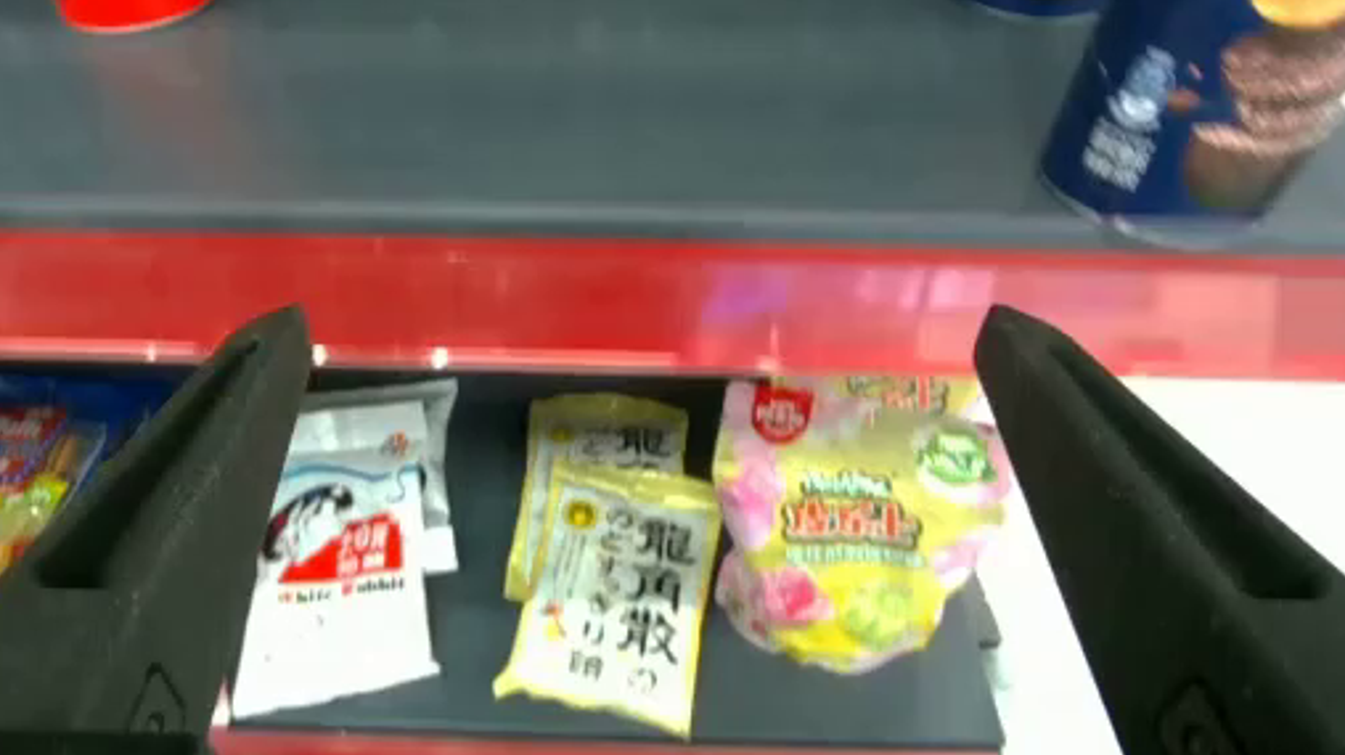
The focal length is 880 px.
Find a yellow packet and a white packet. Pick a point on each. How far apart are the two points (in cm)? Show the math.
Yellow packet: at (612, 613), depth ≈ 60.3 cm
White packet: at (337, 626), depth ≈ 59.9 cm
Gap across the image ≈ 18.9 cm
Depth gap = 60.3 − 59.9 = 0.4 cm
Distance = √(gap across the image² + depth gap²) = √(18.9² + 0.4²) = 18.9 cm
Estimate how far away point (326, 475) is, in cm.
65.3
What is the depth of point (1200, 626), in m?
0.079
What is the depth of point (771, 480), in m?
0.529
